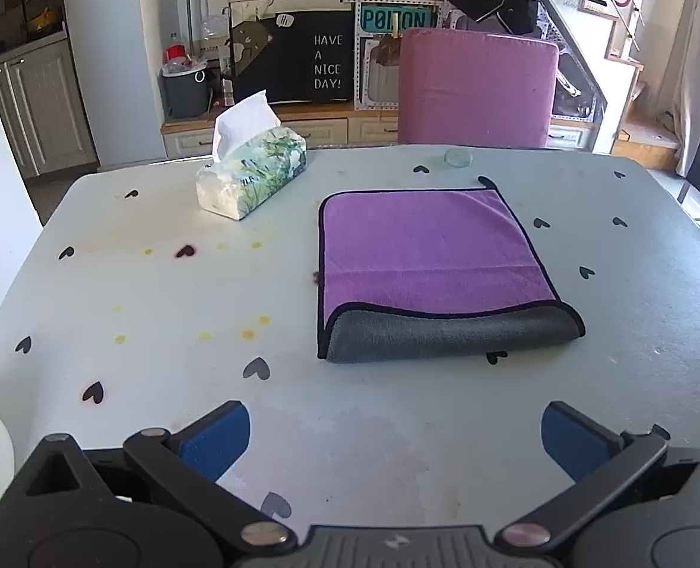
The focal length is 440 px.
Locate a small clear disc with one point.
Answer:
(457, 159)

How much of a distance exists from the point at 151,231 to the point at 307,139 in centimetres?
173.5

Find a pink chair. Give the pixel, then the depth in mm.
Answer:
[477, 85], 1806 mm

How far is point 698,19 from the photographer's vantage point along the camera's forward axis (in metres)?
1.808

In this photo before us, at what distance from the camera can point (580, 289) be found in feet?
1.733

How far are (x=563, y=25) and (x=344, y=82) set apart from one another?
3.839 feet

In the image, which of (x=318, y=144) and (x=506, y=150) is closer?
(x=506, y=150)

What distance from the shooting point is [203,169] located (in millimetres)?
611

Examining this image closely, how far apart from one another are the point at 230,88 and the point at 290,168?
1791mm

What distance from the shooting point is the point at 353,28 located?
1865 mm

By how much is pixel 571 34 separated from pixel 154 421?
2393 mm

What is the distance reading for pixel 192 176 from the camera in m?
0.734

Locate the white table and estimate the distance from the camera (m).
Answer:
[158,297], 0.526 m

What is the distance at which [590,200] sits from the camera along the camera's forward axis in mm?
687

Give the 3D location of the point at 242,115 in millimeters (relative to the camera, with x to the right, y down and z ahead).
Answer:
(-168, -257, 631)

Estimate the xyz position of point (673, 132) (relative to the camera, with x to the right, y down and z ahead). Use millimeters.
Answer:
(2219, -1101, 2347)

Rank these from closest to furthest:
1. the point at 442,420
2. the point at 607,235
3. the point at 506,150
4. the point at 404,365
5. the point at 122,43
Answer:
the point at 442,420
the point at 404,365
the point at 607,235
the point at 506,150
the point at 122,43

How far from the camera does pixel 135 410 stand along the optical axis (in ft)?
1.340

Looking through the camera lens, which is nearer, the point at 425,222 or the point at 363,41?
the point at 425,222

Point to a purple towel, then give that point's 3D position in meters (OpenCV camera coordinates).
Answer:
[427, 249], at (0.101, -0.046, 0.578)

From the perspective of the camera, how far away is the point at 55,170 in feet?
7.148

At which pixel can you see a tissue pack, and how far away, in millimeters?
[252,175], 615 millimeters
